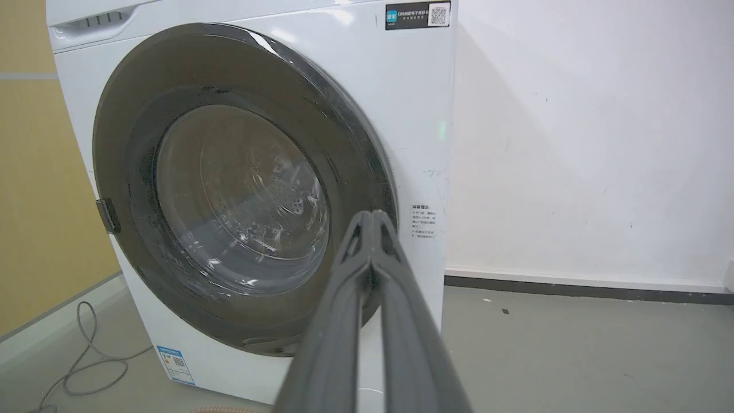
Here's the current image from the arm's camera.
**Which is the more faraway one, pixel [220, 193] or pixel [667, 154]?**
Pixel [667, 154]

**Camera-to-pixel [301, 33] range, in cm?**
31.7 cm

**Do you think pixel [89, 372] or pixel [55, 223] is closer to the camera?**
Pixel [89, 372]

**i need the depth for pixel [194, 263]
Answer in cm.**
49.0 cm

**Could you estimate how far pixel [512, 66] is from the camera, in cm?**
70.3 cm

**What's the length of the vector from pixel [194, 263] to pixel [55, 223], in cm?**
73.0 cm

